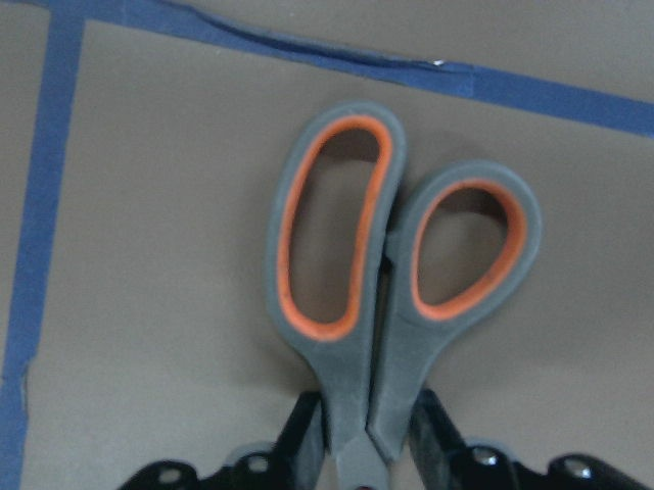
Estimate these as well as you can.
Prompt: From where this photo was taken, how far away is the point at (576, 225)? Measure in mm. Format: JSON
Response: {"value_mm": 147}

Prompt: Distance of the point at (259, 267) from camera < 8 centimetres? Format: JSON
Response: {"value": false}

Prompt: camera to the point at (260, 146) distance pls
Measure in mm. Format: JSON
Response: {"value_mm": 141}

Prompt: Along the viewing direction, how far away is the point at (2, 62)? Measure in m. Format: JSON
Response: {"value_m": 0.14}

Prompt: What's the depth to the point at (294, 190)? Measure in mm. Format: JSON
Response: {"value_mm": 141}

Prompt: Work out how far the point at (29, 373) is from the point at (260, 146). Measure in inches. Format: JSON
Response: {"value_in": 4}

